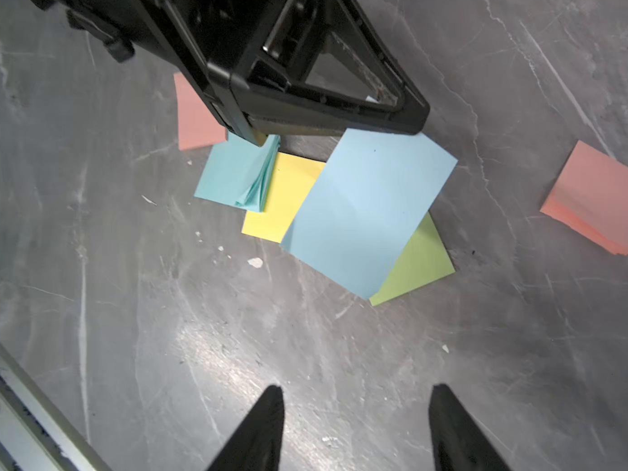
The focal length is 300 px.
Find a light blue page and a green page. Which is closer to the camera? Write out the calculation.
Light blue page: at (383, 178), depth ≈ 13.9 cm
Green page: at (425, 265), depth ≈ 26.0 cm
Compare the depths: 13.9 < 26.0
Closer: light blue page
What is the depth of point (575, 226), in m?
0.254
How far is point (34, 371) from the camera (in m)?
0.269
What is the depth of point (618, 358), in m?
0.235
